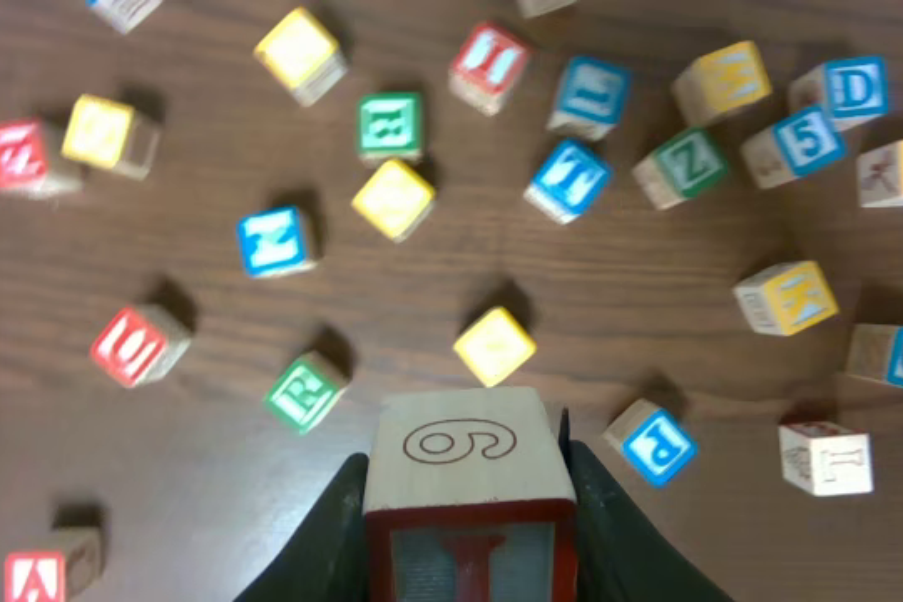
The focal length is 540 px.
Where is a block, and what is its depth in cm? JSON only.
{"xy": [785, 298], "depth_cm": 27.6}
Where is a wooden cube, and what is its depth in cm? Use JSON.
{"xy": [900, 353], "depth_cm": 27.7}
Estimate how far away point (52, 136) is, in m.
0.29
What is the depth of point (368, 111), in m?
0.28
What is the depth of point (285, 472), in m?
0.31
